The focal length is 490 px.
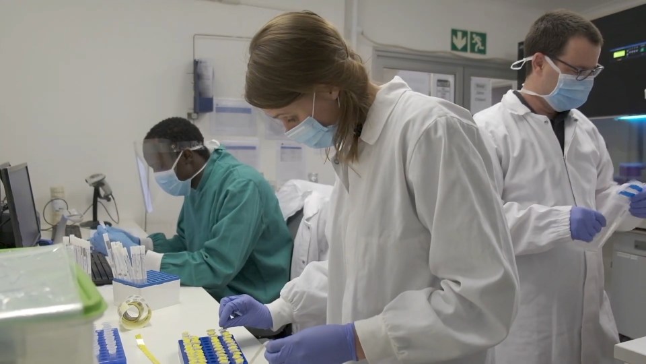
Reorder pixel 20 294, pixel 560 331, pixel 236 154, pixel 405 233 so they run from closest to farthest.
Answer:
1. pixel 20 294
2. pixel 405 233
3. pixel 560 331
4. pixel 236 154

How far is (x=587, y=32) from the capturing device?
1491 mm

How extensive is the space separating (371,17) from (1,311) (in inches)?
129

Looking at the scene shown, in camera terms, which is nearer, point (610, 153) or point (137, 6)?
point (137, 6)

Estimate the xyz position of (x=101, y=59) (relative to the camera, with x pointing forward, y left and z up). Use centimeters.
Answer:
(274, 123, 68)

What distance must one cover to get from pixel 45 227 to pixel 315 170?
1603mm

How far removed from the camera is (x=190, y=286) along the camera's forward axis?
1590 millimetres

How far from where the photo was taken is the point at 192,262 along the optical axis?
5.19 ft

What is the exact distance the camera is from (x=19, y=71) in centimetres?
260

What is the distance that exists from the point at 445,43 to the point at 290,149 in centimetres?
147

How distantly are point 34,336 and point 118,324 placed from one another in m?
0.82

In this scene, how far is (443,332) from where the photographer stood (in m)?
0.75

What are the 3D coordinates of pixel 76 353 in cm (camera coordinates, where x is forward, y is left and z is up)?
(49, 25, -17)

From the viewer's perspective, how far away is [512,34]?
12.7ft

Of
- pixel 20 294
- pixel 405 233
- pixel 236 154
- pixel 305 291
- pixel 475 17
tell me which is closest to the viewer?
pixel 20 294

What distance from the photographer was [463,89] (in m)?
3.82

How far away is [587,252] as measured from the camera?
58.6 inches

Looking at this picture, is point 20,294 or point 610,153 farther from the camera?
point 610,153

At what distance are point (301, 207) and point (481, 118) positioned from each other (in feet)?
2.63

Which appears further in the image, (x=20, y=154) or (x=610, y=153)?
(x=610, y=153)

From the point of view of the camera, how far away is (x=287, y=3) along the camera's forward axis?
3.12 m

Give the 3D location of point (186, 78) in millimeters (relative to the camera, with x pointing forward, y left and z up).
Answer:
(2918, 810, 611)

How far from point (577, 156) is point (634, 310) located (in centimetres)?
162
